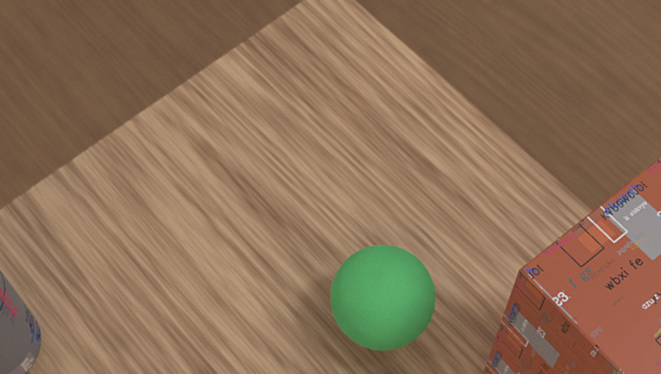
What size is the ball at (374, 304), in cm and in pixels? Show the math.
Actual size ≈ 5.5 cm
Endpoints: (346, 334), (419, 260)
Size in the image = √((419 - 346)² + (334 - 260)²) = 104 px
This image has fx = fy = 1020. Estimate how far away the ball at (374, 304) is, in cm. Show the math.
Depth = focal length · actual size / size in the image = 1020 · 5.5 / 104 = 53.9 cm
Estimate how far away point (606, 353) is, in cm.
38.9
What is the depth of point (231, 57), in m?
0.666
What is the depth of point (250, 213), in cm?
61.1
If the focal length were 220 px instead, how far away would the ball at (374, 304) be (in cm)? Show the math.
Depth = focal length · actual size / size in the image = 220 · 5.5 / 104 = 11.6 cm
